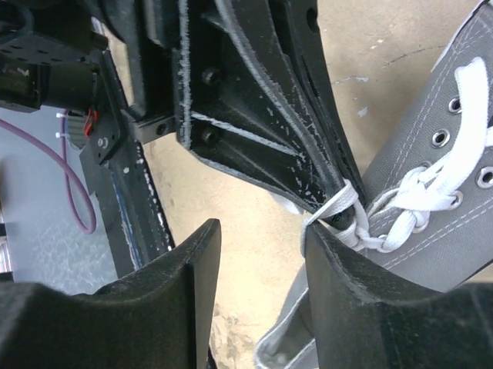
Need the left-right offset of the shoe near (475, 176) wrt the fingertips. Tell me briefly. About 89 millimeters to the right.
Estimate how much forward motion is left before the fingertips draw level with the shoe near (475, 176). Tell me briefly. Around 9 millimeters to go.
